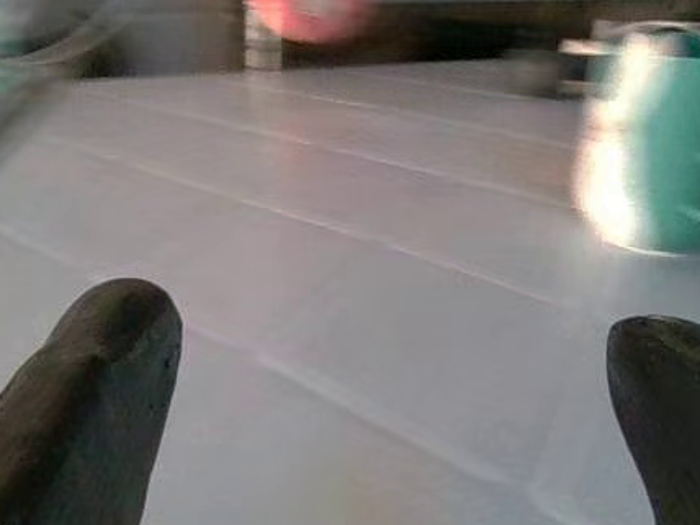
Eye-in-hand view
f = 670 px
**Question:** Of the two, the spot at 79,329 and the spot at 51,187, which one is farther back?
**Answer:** the spot at 51,187

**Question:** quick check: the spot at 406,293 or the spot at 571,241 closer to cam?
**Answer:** the spot at 406,293

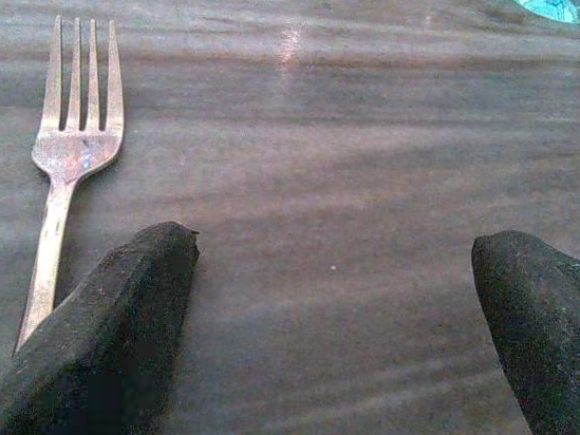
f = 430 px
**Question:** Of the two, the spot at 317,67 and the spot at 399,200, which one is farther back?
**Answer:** the spot at 317,67

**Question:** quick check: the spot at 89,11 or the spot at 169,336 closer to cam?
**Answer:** the spot at 169,336

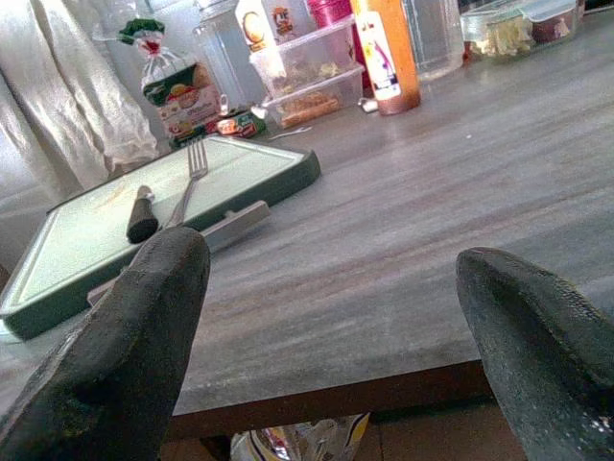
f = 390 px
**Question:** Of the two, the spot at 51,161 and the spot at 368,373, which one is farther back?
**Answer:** the spot at 51,161

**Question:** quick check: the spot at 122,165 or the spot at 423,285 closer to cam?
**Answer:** the spot at 423,285

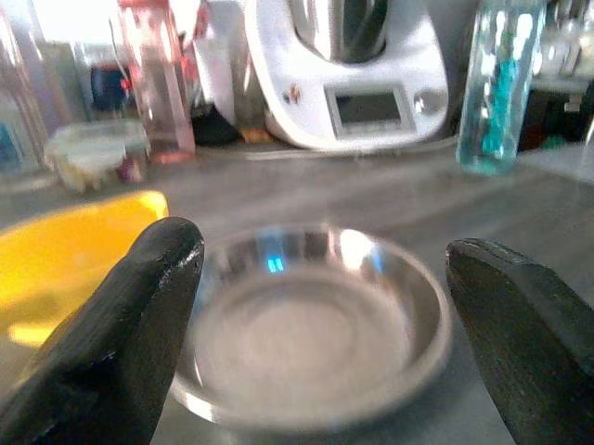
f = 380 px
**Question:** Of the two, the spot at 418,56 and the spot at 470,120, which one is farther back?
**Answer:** the spot at 418,56

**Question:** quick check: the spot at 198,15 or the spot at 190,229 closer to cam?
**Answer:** the spot at 190,229

